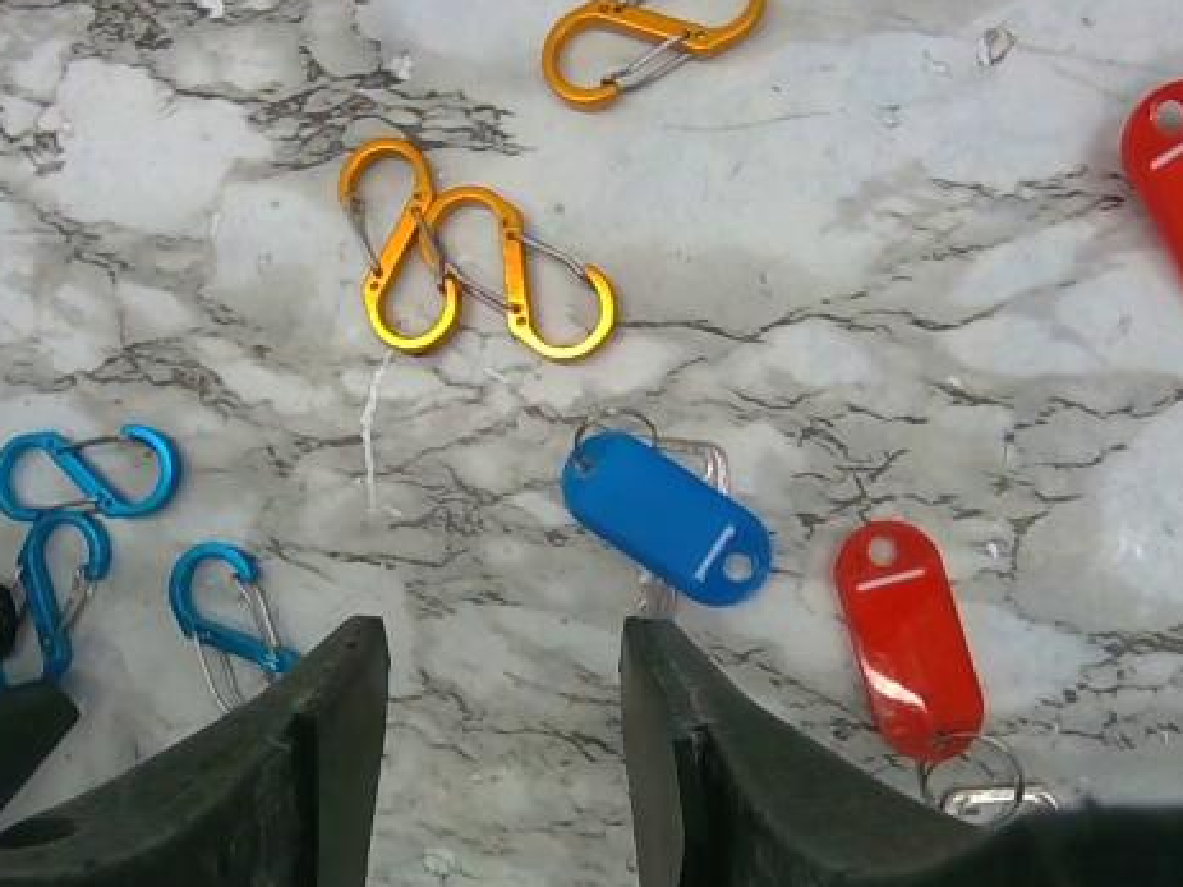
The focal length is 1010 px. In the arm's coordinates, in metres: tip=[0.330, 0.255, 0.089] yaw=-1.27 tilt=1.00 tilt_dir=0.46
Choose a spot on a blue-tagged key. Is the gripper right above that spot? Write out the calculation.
Blue-tagged key: at (668, 517)
Going straight down, the gripper lands at: (595, 627)
Offset right in the picture ~ 0.017 m
Offset up in the picture ~ 0.023 m
Picture right, in the arm's axes = (cos(yaw), sin(yaw)) = (cos(-1.27), sin(-1.27)) = (0.296, -0.955)
Picture up, in the arm's axes = (-sin(yaw), cos(yaw)) = (0.955, 0.296)
Move = offset right * picture right + offset up * picture up = 0.017 * (0.296, -0.955) + 0.023 * (0.955, 0.296) = (0.027, -0.009) m
New position = tip + move = (0.330, 0.255) + (0.027, -0.009) = (0.357, 0.246) m
Distance to move = sqrt(0.027**2 + (-0.009)**2) = 0.028 m
Lined up (within 0.02 m)? 0.028 >= 0.02, so no
